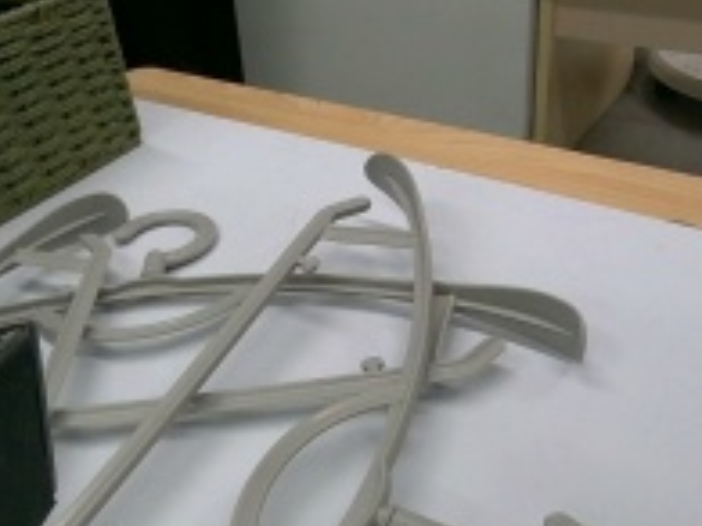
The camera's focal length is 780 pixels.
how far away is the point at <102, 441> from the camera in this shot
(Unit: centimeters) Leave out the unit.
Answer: 34.0
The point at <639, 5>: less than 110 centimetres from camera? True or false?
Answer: False.
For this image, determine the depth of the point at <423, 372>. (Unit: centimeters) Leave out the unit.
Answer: 34.3
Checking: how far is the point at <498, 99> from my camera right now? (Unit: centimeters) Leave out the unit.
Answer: 160.2
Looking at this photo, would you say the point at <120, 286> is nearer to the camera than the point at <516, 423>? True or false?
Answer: False.
